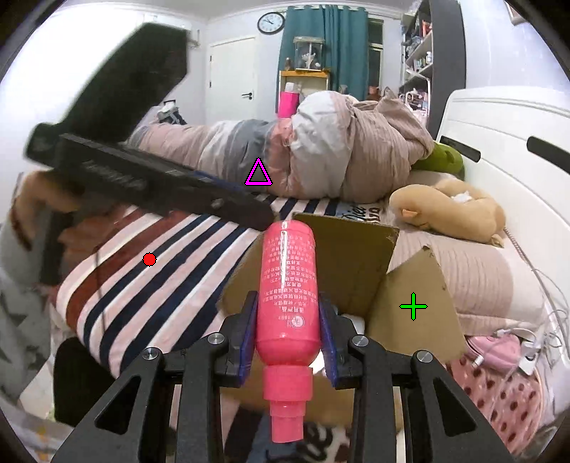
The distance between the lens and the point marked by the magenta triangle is 673 mm.
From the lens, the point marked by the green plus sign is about 188 mm away.
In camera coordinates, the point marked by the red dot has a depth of 432 mm.
